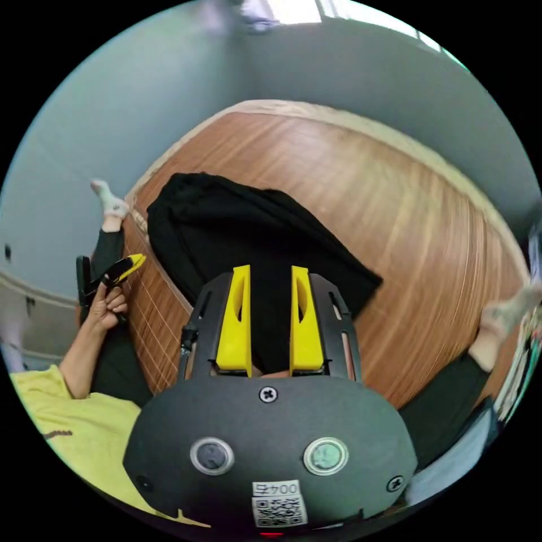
Q1. Tell me if the spot at pixel <139, 305> is beyond 60 cm from the camera. Write 1 for yes and 0 for no.
A1. 0

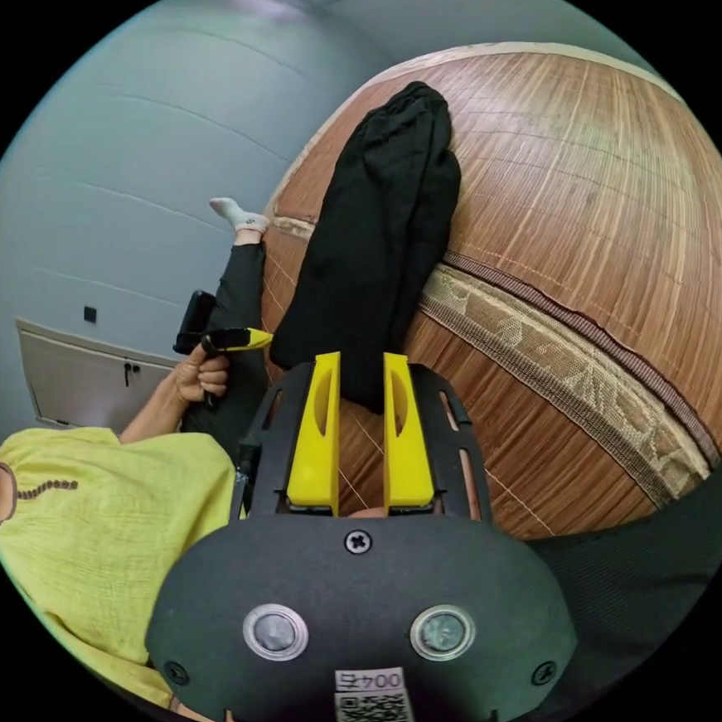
Q2. Tell me if the spot at pixel <333, 341> is beyond 50 cm from the camera. Write 1 for yes and 0 for no.
A2. 0

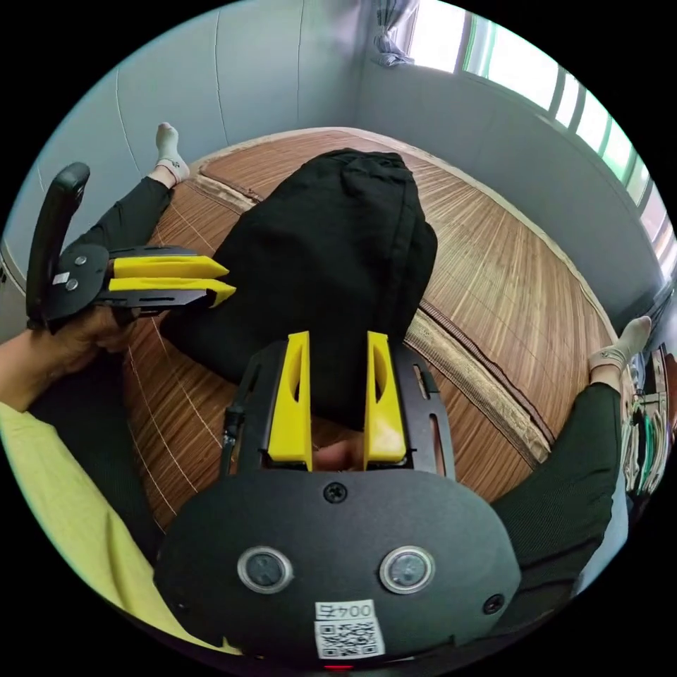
Q3. Tell me if the spot at pixel <481, 337> is beyond 40 cm from the camera. Write 1 for yes and 0 for no.
A3. 0

